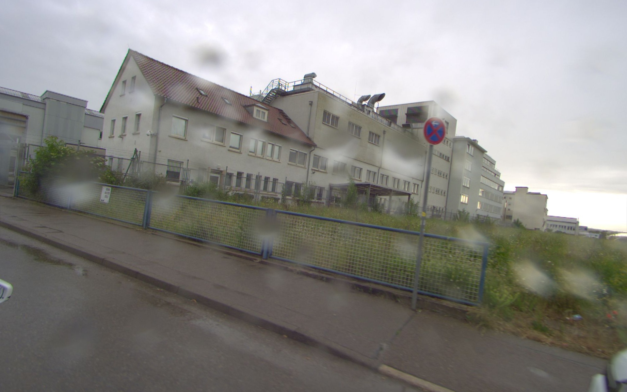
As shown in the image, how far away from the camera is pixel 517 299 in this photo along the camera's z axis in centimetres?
575

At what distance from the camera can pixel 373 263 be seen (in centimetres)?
619

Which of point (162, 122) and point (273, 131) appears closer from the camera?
point (162, 122)

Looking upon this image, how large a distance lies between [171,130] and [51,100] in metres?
51.0

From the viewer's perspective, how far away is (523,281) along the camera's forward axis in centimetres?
658

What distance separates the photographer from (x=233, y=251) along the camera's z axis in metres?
7.68

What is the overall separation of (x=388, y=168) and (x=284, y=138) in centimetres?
2010

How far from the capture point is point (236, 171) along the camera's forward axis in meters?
27.3

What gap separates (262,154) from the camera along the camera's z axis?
29342 millimetres

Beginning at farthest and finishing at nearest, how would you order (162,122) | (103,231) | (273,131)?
(273,131)
(162,122)
(103,231)

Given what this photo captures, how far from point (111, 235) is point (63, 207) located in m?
5.16

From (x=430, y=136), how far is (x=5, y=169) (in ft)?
57.6

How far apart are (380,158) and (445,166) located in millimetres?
24180

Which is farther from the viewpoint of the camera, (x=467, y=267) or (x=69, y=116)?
(x=69, y=116)

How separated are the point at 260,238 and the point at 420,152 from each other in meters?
50.5

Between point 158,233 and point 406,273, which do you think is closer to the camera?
point 406,273

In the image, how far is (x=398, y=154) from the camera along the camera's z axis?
47.9m

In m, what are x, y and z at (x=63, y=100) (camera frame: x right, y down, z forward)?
(-45.02, -17.95, 57.60)

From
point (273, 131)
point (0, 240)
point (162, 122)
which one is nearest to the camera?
point (0, 240)

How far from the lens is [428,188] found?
189ft

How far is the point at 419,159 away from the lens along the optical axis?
53.5 metres

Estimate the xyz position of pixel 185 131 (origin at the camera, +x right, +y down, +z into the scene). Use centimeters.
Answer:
(-957, -522, 2387)

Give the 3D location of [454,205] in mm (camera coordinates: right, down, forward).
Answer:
(27502, 238, 63653)
